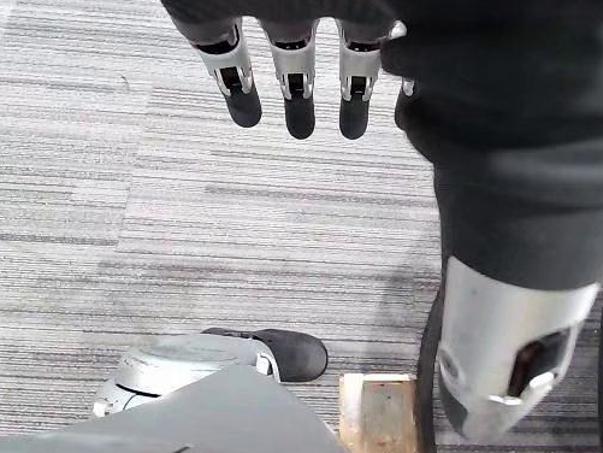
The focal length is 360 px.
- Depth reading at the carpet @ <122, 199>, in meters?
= 0.617
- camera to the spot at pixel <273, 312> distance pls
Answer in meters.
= 0.552
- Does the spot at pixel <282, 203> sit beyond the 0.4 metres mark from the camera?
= yep
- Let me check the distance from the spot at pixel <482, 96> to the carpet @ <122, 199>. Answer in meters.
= 0.647
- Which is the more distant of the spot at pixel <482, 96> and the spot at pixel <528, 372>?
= spot at pixel <528, 372>
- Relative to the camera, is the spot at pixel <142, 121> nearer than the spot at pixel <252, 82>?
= nope
